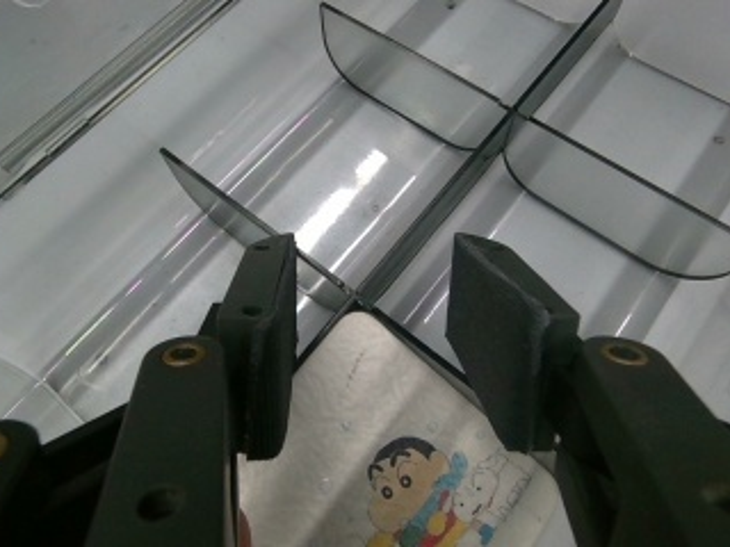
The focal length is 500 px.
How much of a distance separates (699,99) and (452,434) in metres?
0.13

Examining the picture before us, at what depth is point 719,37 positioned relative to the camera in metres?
0.16

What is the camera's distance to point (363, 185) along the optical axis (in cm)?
13.9

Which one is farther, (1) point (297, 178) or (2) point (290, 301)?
(1) point (297, 178)

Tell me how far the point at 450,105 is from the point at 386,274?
0.05 metres

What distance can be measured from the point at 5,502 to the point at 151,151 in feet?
0.40

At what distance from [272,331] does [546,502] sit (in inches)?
2.78

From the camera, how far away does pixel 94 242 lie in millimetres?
133

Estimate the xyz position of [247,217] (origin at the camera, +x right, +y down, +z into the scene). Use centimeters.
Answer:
(-2.8, -1.3, 11.7)

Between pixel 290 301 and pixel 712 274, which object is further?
pixel 712 274

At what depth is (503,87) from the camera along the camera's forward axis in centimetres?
15.1

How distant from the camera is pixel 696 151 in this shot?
14.2cm

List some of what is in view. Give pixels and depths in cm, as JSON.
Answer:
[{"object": "curved dividers", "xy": [427, 78], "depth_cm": 12.7}]

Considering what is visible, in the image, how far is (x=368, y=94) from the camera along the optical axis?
0.15 m

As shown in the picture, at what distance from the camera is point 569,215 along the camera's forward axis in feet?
0.44

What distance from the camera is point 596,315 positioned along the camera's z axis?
0.12m

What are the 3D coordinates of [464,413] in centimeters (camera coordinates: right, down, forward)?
(1.9, 2.7, 9.8)

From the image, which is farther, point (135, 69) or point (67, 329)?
point (135, 69)
